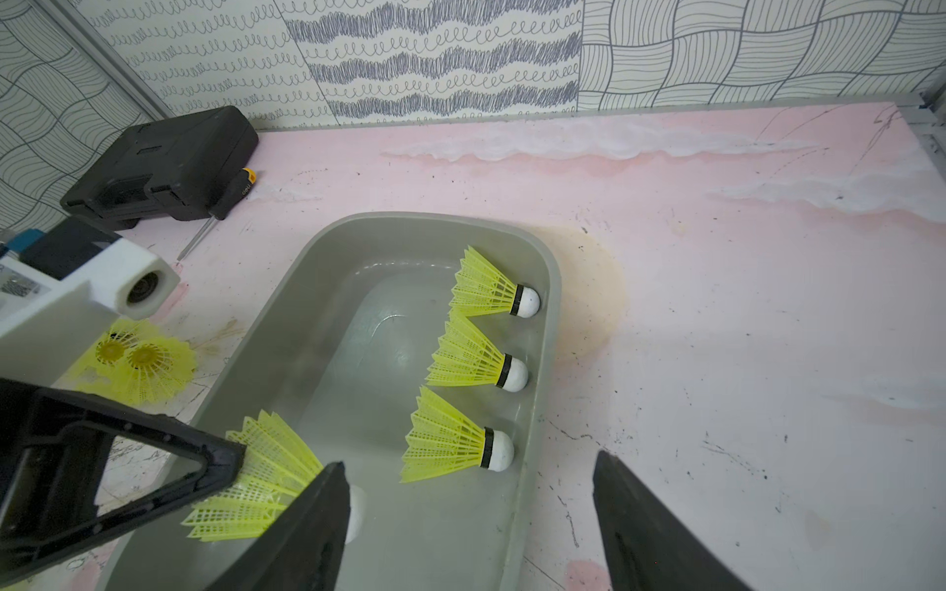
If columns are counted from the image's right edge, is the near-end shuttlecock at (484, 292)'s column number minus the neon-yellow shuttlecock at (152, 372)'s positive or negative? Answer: negative
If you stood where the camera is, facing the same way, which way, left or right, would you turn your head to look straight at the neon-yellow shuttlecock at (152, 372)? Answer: left
